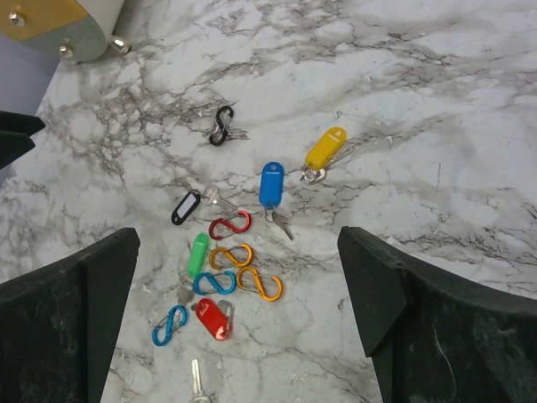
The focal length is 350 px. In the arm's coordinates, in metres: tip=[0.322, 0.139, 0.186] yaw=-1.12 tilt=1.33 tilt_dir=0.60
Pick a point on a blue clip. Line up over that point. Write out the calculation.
Blue clip: pixel (168, 320)
Going straight down, the gripper lands at: (352, 284)
Error right in the image ≈ -0.196 m
Error up in the image ≈ -0.022 m
Image right, in the arm's axes = (cos(yaw), sin(yaw)) = (cos(-1.12), sin(-1.12)) = (0.436, -0.900)
Image up, in the arm's axes = (-sin(yaw), cos(yaw)) = (0.900, 0.436)
Move = error right × image right + error up × image up = -0.196 × (0.436, -0.900) + (-0.022) × (0.900, 0.436) = (-0.105, 0.167) m
New position = tip + move = (0.322, 0.139) + (-0.105, 0.167) = (0.217, 0.306) m
Distance to move = √((-0.105)² + 0.167²) = 0.197 m
Lined up to begin with (within 0.02 m)? 0.197 ≥ 0.02, so no
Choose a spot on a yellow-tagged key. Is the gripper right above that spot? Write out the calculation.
Yellow-tagged key: pixel (330, 142)
Going straight down, the gripper lands at: (352, 284)
Error right in the image ≈ -0.003 m
Error up in the image ≈ 0.131 m
Image right, in the arm's axes = (cos(yaw), sin(yaw)) = (cos(-1.12), sin(-1.12)) = (0.436, -0.900)
Image up, in the arm's axes = (-sin(yaw), cos(yaw)) = (0.900, 0.436)
Move = error right × image right + error up × image up = -0.003 × (0.436, -0.900) + 0.131 × (0.900, 0.436) = (0.117, 0.060) m
New position = tip + move = (0.322, 0.139) + (0.117, 0.060) = (0.439, 0.199) m
Distance to move = √(0.117² + 0.060²) = 0.131 m
Lined up (within 0.02 m)? 0.131 ≥ 0.02, so no
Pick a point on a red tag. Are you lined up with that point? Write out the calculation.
Red tag: pixel (208, 311)
Going straight down, the gripper lands at: (352, 284)
Error right in the image ≈ -0.144 m
Error up in the image ≈ -0.015 m
Image right, in the arm's axes = (cos(yaw), sin(yaw)) = (cos(-1.12), sin(-1.12)) = (0.436, -0.900)
Image up, in the arm's axes = (-sin(yaw), cos(yaw)) = (0.900, 0.436)
Move = error right × image right + error up × image up = -0.144 × (0.436, -0.900) + (-0.015) × (0.900, 0.436) = (-0.076, 0.123) m
New position = tip + move = (0.322, 0.139) + (-0.076, 0.123) = (0.246, 0.262) m
Distance to move = √((-0.076)² + 0.123²) = 0.145 m
Lined up (within 0.02 m)? 0.145 ≥ 0.02, so no
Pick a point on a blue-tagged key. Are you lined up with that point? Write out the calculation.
Blue-tagged key: pixel (273, 172)
Going straight down, the gripper lands at: (352, 284)
Error right in the image ≈ -0.064 m
Error up in the image ≈ 0.115 m
Image right, in the arm's axes = (cos(yaw), sin(yaw)) = (cos(-1.12), sin(-1.12)) = (0.436, -0.900)
Image up, in the arm's axes = (-sin(yaw), cos(yaw)) = (0.900, 0.436)
Move = error right × image right + error up × image up = -0.064 × (0.436, -0.900) + 0.115 × (0.900, 0.436) = (0.076, 0.108) m
New position = tip + move = (0.322, 0.139) + (0.076, 0.108) = (0.398, 0.247) m
Distance to move = √(0.076² + 0.108²) = 0.132 m
Lined up (within 0.02 m)? 0.132 ≥ 0.02, so no
